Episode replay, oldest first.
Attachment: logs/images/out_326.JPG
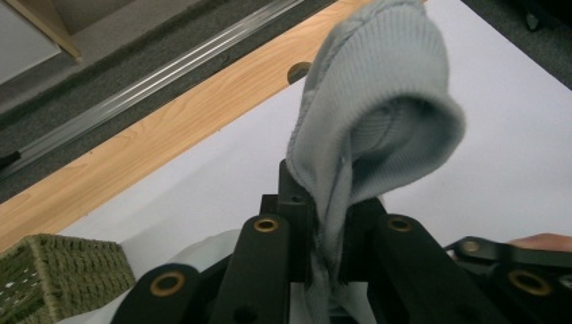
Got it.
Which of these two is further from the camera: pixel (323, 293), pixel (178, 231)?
Pixel (178, 231)
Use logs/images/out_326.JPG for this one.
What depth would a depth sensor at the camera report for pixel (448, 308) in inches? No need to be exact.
About 2 in
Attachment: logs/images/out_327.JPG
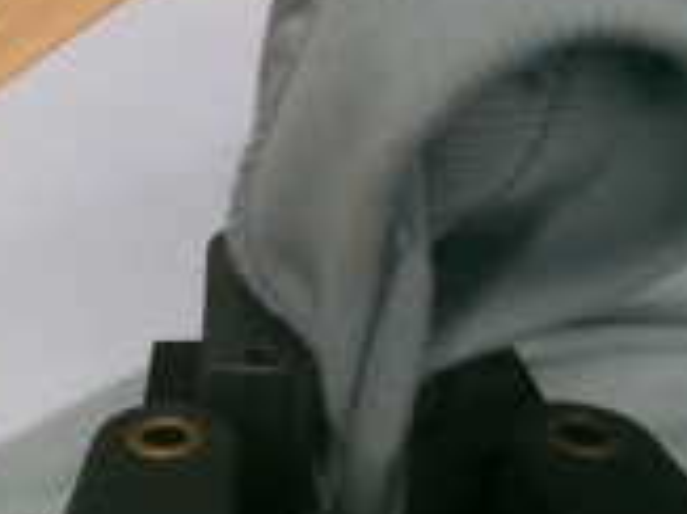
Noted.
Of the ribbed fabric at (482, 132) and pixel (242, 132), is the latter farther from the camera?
Yes
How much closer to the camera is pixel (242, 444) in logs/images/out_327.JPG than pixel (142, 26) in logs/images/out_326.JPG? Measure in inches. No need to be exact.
46 in
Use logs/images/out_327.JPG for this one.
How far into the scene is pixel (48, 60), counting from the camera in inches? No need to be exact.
About 15 in
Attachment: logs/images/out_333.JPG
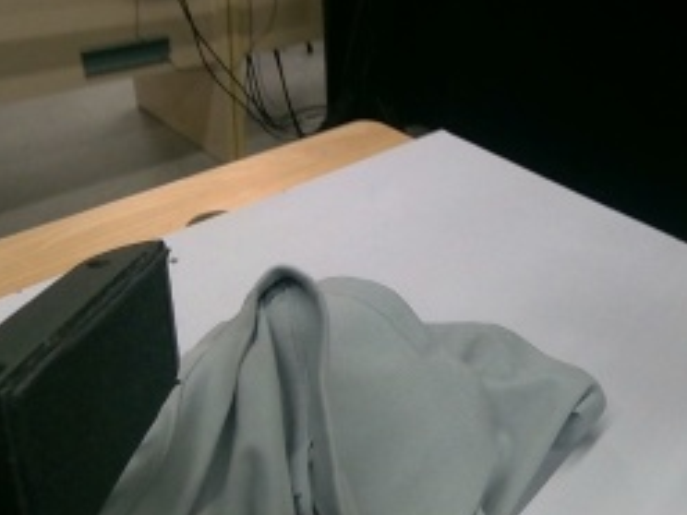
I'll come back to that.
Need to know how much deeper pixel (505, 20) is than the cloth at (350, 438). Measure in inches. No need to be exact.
About 30 in
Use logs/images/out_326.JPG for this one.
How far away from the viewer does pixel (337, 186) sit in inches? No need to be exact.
About 3 in
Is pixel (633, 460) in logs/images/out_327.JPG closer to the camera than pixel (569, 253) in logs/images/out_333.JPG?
Yes
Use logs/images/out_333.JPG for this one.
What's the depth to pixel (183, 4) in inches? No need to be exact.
About 56 in
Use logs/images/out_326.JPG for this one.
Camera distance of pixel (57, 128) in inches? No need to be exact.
About 46 in
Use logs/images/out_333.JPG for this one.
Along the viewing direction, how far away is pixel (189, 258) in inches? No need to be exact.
About 16 in
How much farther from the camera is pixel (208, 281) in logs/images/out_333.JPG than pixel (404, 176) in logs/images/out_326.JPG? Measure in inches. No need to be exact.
12 in
